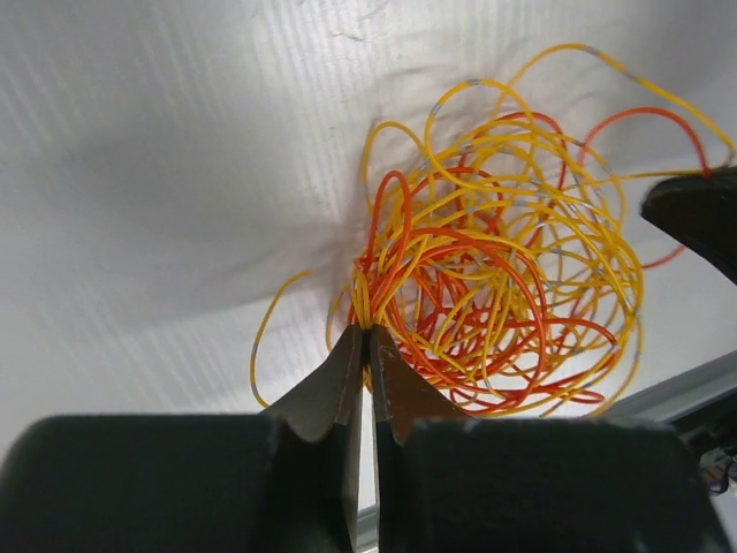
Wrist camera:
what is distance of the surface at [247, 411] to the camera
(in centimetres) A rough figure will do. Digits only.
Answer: 18
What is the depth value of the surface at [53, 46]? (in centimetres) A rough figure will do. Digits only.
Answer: 11
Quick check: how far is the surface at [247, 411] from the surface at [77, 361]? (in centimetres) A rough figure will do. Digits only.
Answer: 6
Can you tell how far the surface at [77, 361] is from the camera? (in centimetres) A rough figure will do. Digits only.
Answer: 15
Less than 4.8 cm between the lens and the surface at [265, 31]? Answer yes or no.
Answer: no
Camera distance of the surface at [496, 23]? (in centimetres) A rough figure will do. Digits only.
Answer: 14
